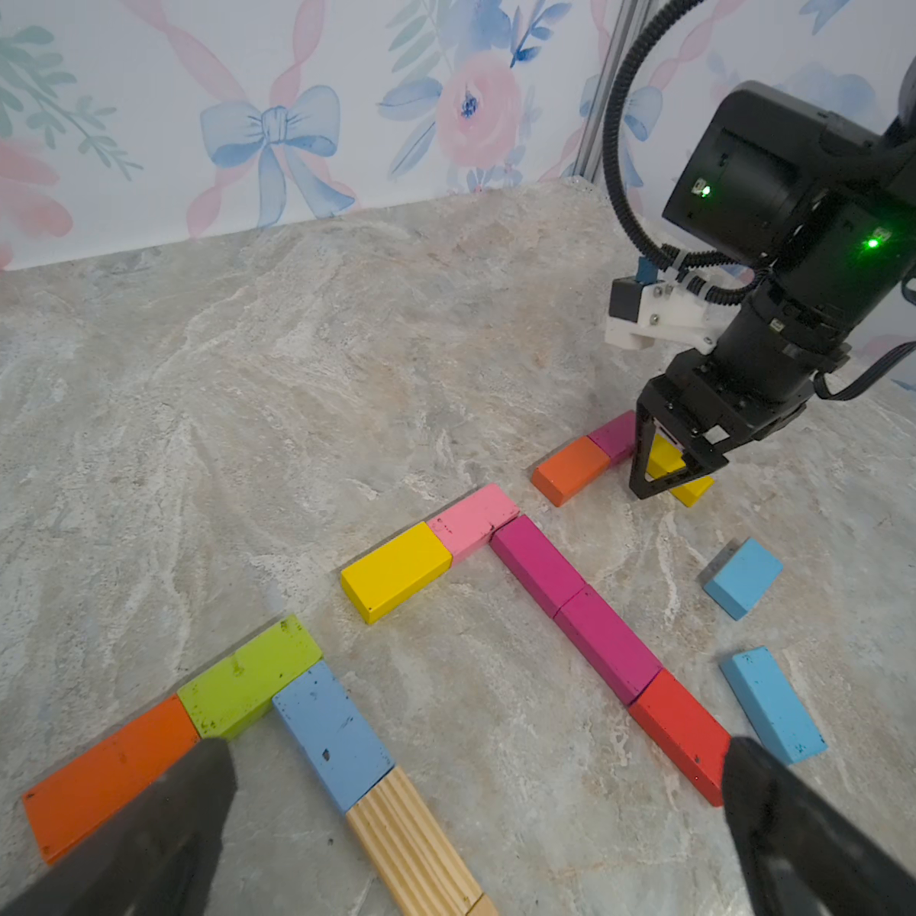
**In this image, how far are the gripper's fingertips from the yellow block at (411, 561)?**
~215 mm

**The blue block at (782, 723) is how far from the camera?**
~291 mm

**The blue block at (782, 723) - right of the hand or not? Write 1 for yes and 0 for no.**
1

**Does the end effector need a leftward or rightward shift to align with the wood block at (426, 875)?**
Left

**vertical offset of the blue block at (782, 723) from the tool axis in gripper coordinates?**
Down 166 mm

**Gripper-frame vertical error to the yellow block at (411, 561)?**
Down 98 mm

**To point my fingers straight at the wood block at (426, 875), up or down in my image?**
Down

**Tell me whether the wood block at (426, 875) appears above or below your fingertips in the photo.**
Below

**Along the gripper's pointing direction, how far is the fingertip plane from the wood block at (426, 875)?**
~57 mm

